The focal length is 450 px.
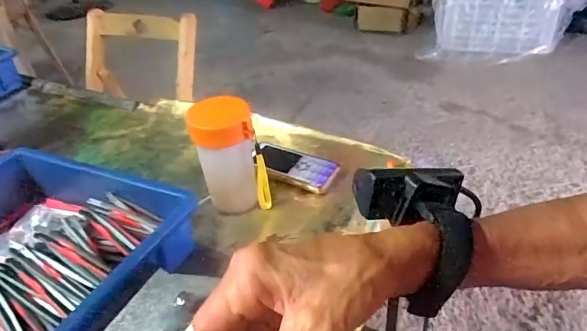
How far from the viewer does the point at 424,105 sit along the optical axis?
1.72m

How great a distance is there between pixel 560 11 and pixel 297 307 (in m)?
2.14

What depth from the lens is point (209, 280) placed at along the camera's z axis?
1.329ft

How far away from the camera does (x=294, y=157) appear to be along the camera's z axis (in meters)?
0.61

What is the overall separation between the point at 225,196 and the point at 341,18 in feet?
7.13

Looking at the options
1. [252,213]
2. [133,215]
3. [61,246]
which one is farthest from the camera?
[252,213]

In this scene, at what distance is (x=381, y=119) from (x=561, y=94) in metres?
0.69

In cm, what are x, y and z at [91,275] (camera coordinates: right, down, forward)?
(-18.7, 10.2, 41.4)

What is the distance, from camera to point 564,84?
5.816 ft

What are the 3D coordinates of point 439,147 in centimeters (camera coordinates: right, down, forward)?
(50.7, -6.3, 154.5)

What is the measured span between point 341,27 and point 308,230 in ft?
6.99

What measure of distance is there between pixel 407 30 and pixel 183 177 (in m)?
2.02

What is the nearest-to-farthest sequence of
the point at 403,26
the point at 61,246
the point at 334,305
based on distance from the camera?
the point at 334,305, the point at 61,246, the point at 403,26

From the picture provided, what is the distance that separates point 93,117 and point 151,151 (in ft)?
0.53

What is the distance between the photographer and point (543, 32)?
6.276 ft

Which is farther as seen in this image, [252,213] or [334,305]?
[252,213]

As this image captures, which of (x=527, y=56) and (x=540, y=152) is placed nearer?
(x=540, y=152)

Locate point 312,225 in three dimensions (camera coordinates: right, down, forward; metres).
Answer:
(0.023, 0.071, 0.532)

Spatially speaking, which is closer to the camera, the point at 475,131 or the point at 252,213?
the point at 252,213

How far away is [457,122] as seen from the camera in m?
1.62

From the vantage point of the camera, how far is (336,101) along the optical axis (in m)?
1.81

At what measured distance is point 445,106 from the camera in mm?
1691

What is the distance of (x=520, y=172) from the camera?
1393 millimetres
